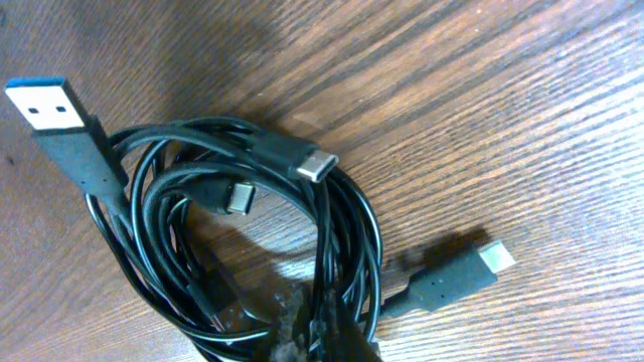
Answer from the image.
> Out of the spot at x=216, y=345 and the spot at x=514, y=172, which is closer in?
Pretty sure it's the spot at x=514, y=172.
> Out of the spot at x=517, y=47 and the spot at x=227, y=302, which is closer in?
Pretty sure it's the spot at x=517, y=47.
> Out of the spot at x=615, y=160 and the spot at x=289, y=58, which is closer in?
Pretty sure it's the spot at x=615, y=160.
> What's the distance between the spot at x=227, y=302 and the spot at x=273, y=20?
About 10.5 centimetres apart.
> Work out how far the spot at x=273, y=20 is from the camera's viewpoint.
The camera is 9.9 centimetres from the spot at x=273, y=20.
> Distance, the spot at x=289, y=58 to the spot at x=514, y=172?
About 7.3 centimetres, straight-line.
> Estimate the true distance between the spot at x=216, y=345 and the spot at x=615, y=160.
I'd say 14.1 centimetres.
